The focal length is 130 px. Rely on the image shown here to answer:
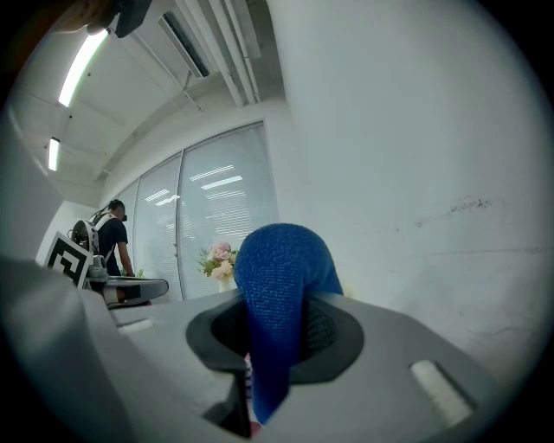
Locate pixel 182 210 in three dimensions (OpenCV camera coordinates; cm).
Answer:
(-98.1, -11.8, 115.4)

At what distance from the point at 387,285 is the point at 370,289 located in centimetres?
7.8

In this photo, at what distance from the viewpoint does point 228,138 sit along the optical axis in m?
1.21

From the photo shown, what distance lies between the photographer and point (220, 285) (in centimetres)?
49.4

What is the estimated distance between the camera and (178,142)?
133.6 cm

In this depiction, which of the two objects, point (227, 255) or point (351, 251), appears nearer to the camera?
point (351, 251)

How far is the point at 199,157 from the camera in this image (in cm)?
123.1

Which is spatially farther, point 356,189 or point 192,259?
point 192,259

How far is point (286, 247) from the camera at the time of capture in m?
0.09

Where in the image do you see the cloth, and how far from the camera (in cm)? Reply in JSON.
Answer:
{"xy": [277, 321], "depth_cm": 6.8}

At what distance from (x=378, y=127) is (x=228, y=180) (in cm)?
117.1

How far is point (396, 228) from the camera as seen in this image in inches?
6.30

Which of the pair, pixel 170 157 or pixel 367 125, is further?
pixel 170 157

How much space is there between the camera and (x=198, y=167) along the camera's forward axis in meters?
1.21

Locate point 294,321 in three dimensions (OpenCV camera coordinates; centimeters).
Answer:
(1.0, 6.3, 7.1)

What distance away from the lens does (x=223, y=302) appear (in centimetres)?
6.9

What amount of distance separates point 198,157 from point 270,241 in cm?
162.9

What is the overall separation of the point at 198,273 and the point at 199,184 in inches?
33.49
